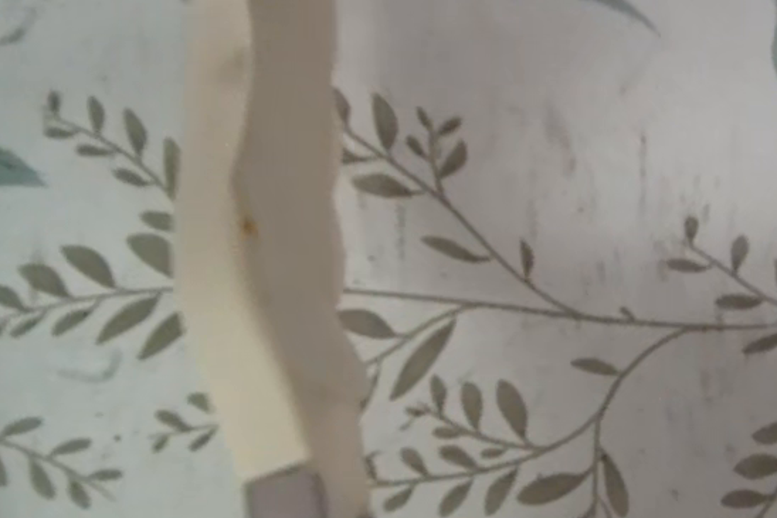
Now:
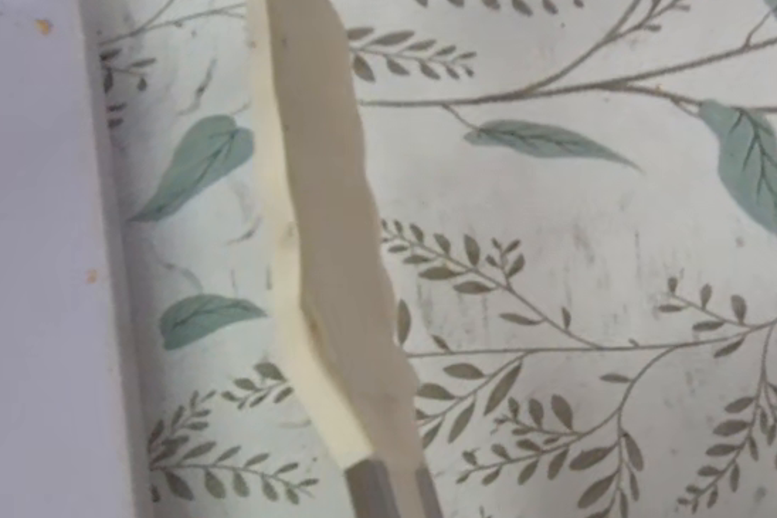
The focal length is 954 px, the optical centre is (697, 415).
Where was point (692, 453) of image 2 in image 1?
[701, 498]
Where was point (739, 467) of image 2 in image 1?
out of view
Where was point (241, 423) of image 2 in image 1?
out of view
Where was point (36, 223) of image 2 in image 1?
out of view
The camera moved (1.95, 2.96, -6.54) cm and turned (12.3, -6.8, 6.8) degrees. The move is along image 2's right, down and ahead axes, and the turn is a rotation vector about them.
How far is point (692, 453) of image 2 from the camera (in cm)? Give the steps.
In image 1: (701, 498)
Lens distortion: small
Without the rotation = (701, 498) rotated by (-12.3, 6.8, -6.8) degrees = (841, 705)
Disparity in y = 705 - 453 = 252 px
Pixels from centre = 705 - 415 = 290 px
Depth = (focal length · move down - pixels from centre · move ahead) / disparity = (954 · 2.96 - 290 · (-6.54)) / 252 = (2823.84 - (-1896.6)) / 252 = 4720.44 / 252 = 18.7 cm
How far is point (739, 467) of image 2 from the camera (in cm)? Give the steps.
In image 1: out of view, so can't triangulate
Depth by eye ≈ 18.6 cm
